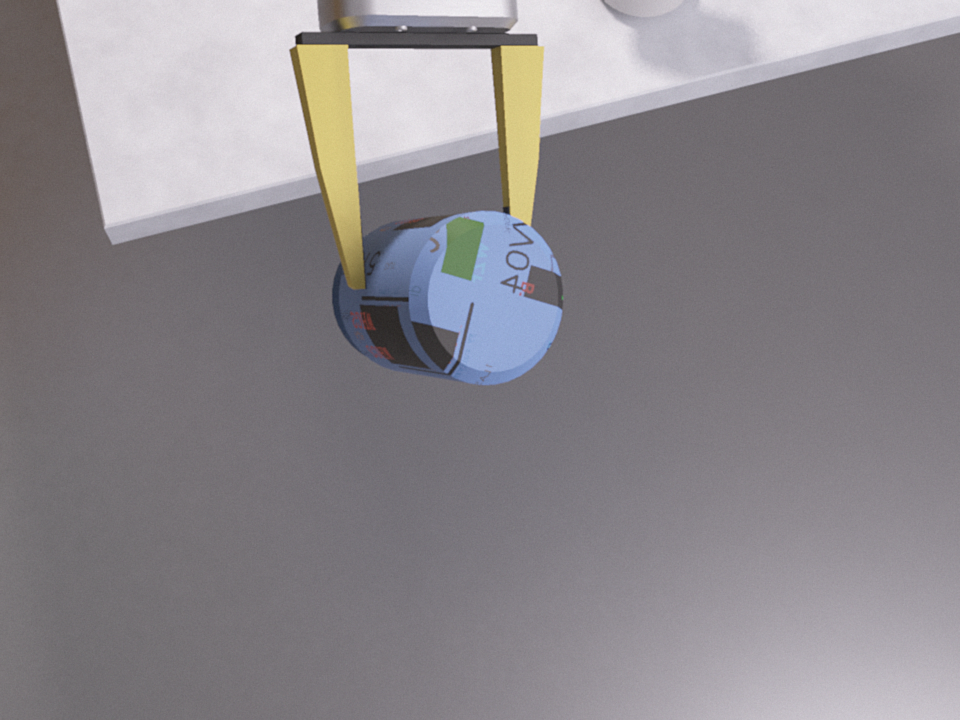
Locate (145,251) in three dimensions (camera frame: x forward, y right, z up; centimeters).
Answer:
(198.4, -53.9, 17.5)

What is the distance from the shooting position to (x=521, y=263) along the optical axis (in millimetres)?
524

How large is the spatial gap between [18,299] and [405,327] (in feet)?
5.225

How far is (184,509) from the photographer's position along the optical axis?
181.0 centimetres

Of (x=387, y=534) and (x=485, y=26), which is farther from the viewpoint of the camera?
(x=387, y=534)

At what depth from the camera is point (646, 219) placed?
6.633 feet

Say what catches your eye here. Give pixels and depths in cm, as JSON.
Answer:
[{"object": "jar", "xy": [453, 297], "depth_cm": 51.1}]

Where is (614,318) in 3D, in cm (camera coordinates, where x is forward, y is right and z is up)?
(194.7, 21.3, 6.6)

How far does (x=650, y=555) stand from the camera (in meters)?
1.791

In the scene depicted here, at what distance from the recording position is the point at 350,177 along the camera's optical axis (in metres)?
0.540

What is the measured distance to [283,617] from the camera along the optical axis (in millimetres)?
1747

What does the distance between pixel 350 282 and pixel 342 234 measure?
0.022 meters

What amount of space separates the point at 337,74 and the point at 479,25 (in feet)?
0.223

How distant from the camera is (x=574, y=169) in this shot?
2059 millimetres

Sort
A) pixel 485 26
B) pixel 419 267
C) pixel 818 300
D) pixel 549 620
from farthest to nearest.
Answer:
pixel 818 300 → pixel 549 620 → pixel 485 26 → pixel 419 267

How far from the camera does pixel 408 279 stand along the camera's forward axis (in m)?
0.510

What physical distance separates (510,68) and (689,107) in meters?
1.609

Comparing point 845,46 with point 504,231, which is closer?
point 504,231
